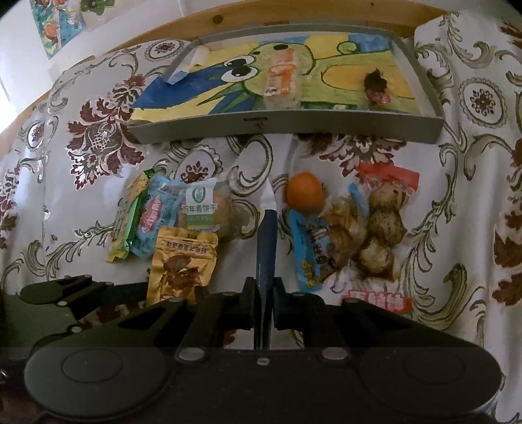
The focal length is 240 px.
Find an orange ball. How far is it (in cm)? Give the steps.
Position in the image: (305, 192)
Endpoints: (305, 171), (305, 214)
Span in pixels = 214 - 171 = 43 px
True span ~ 3.9 cm
Distance = focal length * true span / span in pixels = 240 * 3.9 / 43 = 21.8 cm
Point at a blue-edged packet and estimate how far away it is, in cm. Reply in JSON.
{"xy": [313, 248], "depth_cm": 19.9}
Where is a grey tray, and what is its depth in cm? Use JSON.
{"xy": [294, 127], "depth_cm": 22.4}
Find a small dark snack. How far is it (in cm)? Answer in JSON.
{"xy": [375, 85], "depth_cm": 23.5}
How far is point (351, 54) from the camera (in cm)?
28.8
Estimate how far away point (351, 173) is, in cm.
21.6
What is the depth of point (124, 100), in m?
0.295
